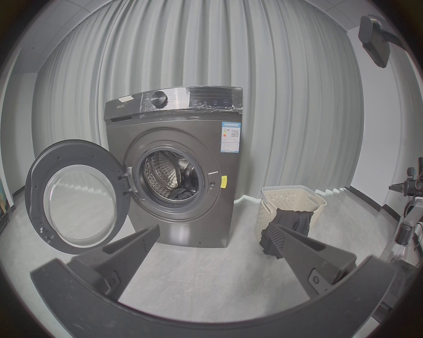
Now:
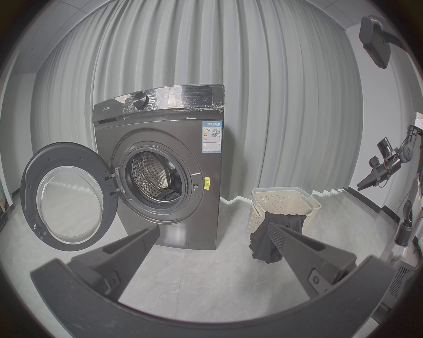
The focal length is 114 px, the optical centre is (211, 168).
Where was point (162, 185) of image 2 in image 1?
[171, 184]
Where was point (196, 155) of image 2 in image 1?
[214, 155]
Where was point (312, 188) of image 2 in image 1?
[315, 187]
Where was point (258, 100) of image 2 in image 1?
[265, 102]
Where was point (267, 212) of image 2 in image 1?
[278, 209]
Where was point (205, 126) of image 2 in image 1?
[225, 127]
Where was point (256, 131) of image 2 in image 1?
[262, 132]
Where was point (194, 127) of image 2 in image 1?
[214, 127]
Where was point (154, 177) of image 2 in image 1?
[163, 177]
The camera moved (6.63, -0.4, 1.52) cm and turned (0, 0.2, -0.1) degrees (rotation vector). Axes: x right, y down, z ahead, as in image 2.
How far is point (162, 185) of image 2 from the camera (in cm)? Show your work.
In image 1: (171, 184)
Lens distortion: small
Corrected for the turn = (171, 184) rotated by (0, -0.2, 0.1) degrees = (171, 184)
Disparity in x = 171 - 162 = 9 px, too small to triangulate
Depth ≈ 77.8 cm
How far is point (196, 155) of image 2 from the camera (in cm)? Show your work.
In image 1: (214, 155)
Lens distortion: small
Corrected for the turn = (214, 155) rotated by (0, -0.2, 0.1) degrees = (214, 155)
Disparity in x = 214 - 196 = 18 px
Pixels from centre = 214 - 211 = 3 px
Depth = (focal length × move right - pixels from centre × move ahead) / disparity = (114 × 6.63 - 3 × 1.52) / 18 = (755.82 - 4.56) / 18 = 751.26 / 18 = 41.7 cm
